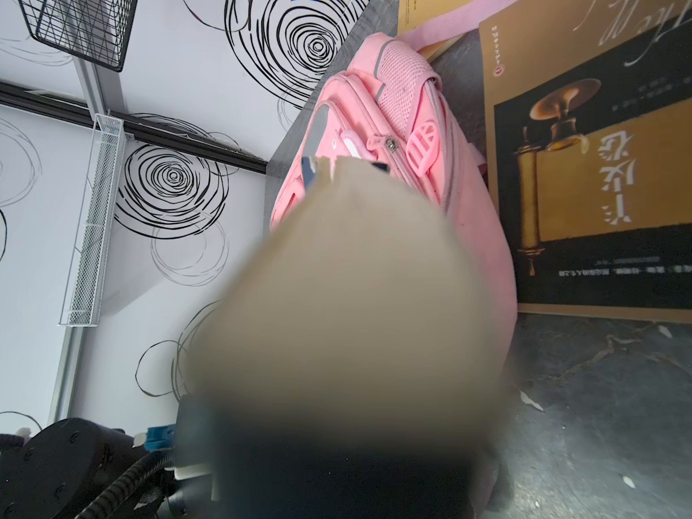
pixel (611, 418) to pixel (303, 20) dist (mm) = 660
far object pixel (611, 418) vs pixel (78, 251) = pixel (78, 251)
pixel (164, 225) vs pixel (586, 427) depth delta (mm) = 604
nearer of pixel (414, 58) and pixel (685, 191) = pixel (685, 191)
